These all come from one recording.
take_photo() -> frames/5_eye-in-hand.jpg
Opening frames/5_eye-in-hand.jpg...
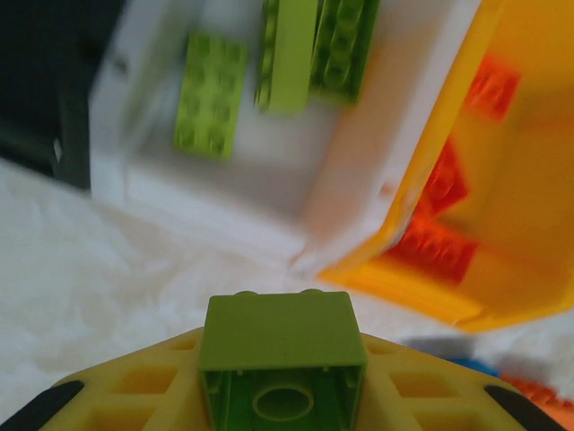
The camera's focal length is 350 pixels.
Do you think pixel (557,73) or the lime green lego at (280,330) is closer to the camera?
The lime green lego at (280,330)

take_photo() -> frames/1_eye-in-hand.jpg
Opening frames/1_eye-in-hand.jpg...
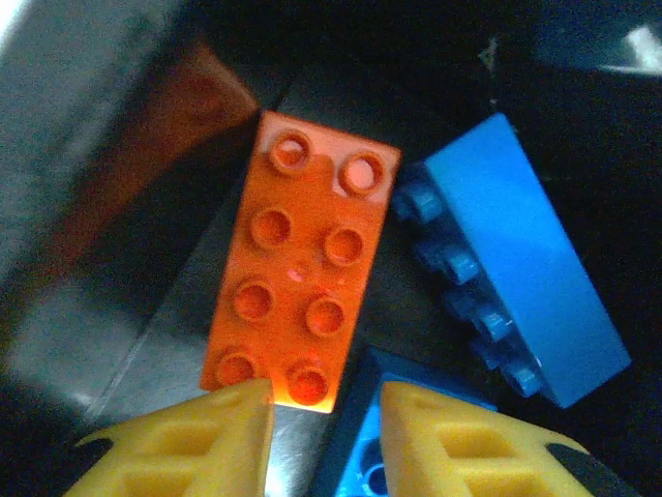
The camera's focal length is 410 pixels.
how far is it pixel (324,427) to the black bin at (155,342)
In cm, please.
6.0 cm

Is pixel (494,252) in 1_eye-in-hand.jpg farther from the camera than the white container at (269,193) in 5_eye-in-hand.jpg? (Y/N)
N

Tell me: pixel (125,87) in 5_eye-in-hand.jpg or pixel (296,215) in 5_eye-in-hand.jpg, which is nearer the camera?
Pixel (125,87) in 5_eye-in-hand.jpg

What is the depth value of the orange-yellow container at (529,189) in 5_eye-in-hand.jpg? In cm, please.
21.9 cm

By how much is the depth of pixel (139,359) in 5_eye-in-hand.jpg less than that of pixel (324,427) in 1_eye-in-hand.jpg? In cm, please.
5.9 cm

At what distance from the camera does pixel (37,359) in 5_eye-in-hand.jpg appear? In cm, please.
20.4 cm

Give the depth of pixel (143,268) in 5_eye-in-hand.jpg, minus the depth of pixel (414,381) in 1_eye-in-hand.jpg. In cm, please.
9.5 cm

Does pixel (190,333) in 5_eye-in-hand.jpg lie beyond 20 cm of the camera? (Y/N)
N

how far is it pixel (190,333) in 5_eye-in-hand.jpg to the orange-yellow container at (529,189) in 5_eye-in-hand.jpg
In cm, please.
22.7 cm

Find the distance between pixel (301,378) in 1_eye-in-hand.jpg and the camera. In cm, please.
9.8 cm

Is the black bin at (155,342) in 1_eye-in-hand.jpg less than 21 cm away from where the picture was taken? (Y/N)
Y

